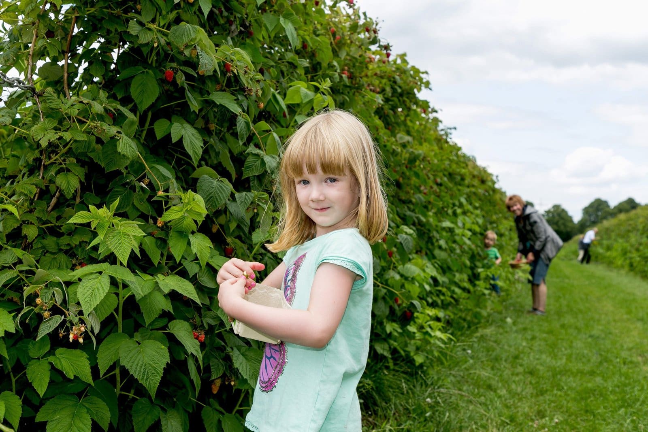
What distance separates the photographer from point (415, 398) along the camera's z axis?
3223 millimetres

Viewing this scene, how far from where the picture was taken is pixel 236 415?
6.12ft

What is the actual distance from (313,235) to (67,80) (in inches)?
40.1

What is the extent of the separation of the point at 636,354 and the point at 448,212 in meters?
2.33

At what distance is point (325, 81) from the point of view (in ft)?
8.38

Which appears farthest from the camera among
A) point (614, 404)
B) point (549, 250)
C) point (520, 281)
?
point (520, 281)

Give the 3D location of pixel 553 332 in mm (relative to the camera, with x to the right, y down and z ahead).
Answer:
(2562, 1305, 6086)

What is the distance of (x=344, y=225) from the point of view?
1359 mm

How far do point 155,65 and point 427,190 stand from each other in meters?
3.24

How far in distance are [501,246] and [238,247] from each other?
8.62 m

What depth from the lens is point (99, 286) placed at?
1331 mm

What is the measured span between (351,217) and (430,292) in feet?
11.3

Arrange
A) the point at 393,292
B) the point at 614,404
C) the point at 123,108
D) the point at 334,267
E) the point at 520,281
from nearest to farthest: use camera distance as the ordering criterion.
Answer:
the point at 334,267 → the point at 123,108 → the point at 393,292 → the point at 614,404 → the point at 520,281

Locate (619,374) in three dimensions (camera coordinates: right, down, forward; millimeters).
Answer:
(2531, 1359, 4668)

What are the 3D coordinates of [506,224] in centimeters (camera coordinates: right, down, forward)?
(410, 19, 1219)

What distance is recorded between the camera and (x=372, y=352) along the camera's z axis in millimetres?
3326

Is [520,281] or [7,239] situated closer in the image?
[7,239]

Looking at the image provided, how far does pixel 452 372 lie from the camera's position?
390 cm

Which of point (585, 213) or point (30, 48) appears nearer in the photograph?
point (30, 48)

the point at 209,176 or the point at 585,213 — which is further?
the point at 585,213

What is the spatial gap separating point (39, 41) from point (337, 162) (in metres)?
1.15

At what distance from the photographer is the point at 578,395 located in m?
4.01

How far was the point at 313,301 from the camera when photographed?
1165 millimetres
